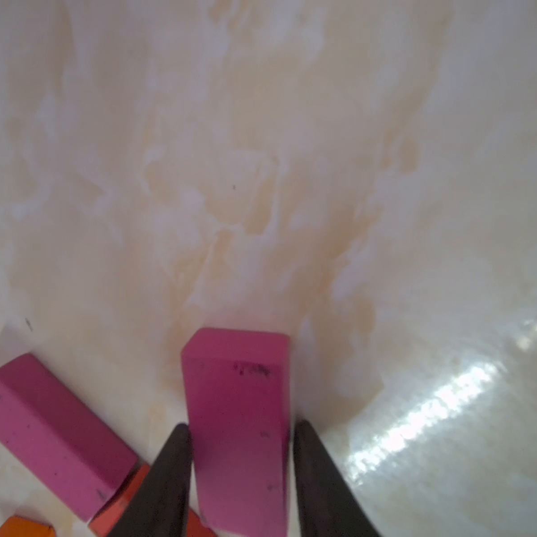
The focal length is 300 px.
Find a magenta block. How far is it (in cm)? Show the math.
Location: (30, 412)
Edge pixels: (24, 464), (82, 403)
Span in the image = √((82 - 24)² + (464 - 403)²) = 84 px
Physical span ≈ 3.1 cm
Distance = focal length · physical span / span in the image = 300 · 3.1 / 84 = 11.1 cm
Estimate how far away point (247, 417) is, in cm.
8.1
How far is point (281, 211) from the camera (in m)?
0.080
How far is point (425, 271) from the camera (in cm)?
7.4
